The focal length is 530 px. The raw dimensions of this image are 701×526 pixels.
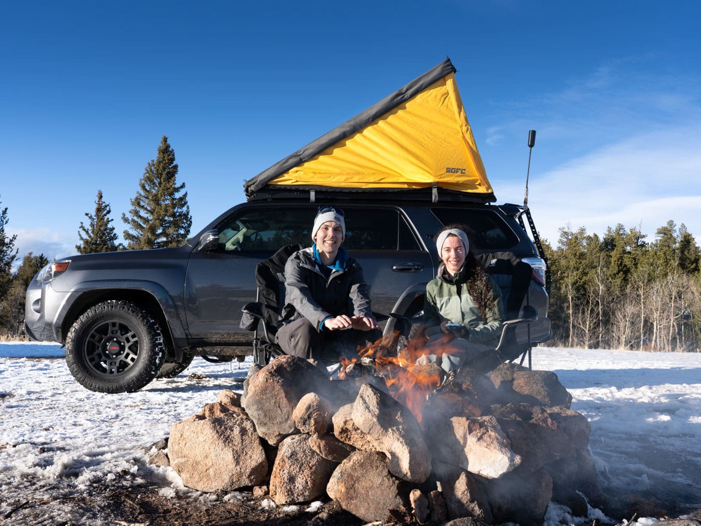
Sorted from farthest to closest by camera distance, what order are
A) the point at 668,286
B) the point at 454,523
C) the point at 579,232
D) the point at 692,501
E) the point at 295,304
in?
the point at 579,232, the point at 668,286, the point at 295,304, the point at 692,501, the point at 454,523

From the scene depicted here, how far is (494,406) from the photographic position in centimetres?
266

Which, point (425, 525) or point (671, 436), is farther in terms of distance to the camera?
point (671, 436)

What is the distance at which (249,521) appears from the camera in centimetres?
223

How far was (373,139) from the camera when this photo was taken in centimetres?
530

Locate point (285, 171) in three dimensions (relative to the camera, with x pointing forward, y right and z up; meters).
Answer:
(5.15, -0.63, 0.89)

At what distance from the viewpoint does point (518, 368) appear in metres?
3.20

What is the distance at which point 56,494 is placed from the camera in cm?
246

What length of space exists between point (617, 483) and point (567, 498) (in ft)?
1.57

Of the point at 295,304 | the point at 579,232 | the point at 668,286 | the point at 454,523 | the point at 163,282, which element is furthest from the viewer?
the point at 579,232

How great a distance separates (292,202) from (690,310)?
37051mm

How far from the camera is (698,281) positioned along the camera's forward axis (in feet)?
118

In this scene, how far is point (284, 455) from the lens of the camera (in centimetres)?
244

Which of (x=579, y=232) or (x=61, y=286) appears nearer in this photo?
(x=61, y=286)

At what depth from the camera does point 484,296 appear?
3598mm

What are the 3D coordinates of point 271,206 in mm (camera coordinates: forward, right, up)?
(5221, -784, 560)

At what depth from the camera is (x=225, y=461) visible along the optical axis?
8.42 ft

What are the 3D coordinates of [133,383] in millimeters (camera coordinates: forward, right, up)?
(4843, -1978, -1097)

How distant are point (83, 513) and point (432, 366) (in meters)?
1.77

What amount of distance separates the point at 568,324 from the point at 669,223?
48.1 ft

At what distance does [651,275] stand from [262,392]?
1661 inches

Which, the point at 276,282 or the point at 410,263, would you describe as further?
the point at 410,263

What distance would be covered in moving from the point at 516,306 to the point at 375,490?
2.45m
